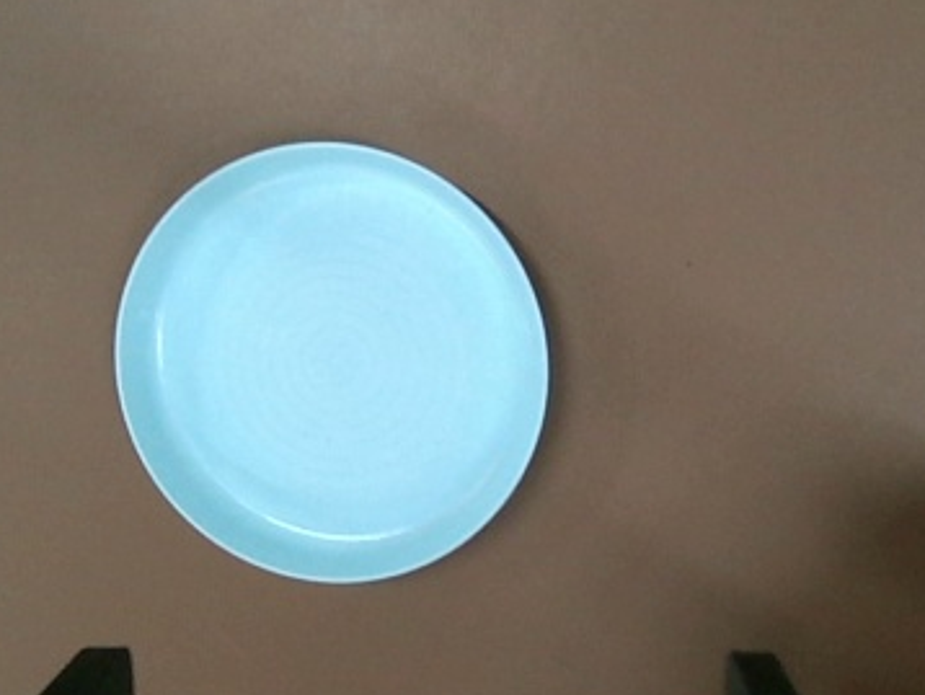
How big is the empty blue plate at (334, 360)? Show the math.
True size ≈ 18.7 cm
Opposite edges: (332, 143), (332, 582)
Apparent size = 582 − 143 = 439 px
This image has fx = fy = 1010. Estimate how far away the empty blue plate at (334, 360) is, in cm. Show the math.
Distance from the camera = focal length × true size / apparent size = 1010 × 18.7 / 439 = 43.0 cm
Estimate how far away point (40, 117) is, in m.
0.44
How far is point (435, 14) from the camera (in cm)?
41.1
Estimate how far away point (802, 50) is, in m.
0.40
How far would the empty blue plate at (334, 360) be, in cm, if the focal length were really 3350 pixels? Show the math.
Distance from the camera = focal length × true size / apparent size = 3350 × 18.7 / 439 = 142.7 cm
